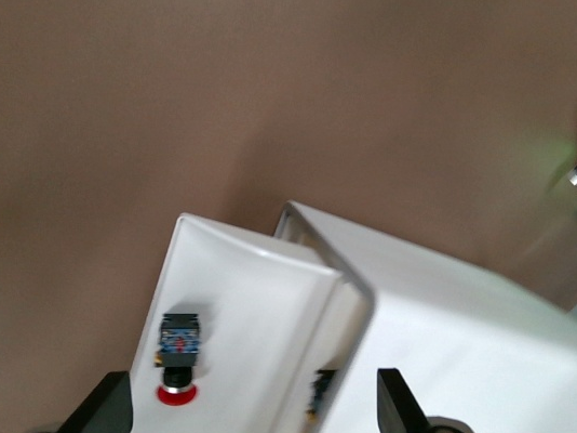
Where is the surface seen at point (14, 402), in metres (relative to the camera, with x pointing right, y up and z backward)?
(-0.361, -0.244, -0.535)

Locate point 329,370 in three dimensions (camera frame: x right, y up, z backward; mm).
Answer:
(35, -132, -356)

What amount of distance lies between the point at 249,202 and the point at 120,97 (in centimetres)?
19.0

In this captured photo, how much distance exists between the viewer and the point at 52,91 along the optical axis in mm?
444

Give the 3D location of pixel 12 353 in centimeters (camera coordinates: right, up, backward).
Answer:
(-34.9, -17.3, -51.5)

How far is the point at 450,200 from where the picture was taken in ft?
1.94

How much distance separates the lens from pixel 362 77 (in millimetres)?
515

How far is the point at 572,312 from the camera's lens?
0.71 meters

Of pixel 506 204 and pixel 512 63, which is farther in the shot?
pixel 506 204

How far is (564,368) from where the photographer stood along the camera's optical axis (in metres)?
0.33

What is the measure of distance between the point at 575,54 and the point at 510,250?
28.5 cm

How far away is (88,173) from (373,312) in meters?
0.37

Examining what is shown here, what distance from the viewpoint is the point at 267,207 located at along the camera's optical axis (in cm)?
53.5

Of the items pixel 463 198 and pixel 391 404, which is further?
pixel 463 198

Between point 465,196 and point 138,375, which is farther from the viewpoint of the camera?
point 465,196

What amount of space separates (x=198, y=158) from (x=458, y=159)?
35.0 centimetres

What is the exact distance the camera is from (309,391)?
1.178 feet

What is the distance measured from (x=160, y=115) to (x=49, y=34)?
134 millimetres

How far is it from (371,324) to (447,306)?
72 mm

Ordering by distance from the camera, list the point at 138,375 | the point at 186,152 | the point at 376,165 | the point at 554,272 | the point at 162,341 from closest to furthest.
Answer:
the point at 162,341 → the point at 138,375 → the point at 186,152 → the point at 376,165 → the point at 554,272

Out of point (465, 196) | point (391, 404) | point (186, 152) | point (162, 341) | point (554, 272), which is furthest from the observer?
point (554, 272)

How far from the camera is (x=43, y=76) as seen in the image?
0.44 meters

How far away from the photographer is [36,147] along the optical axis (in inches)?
17.92
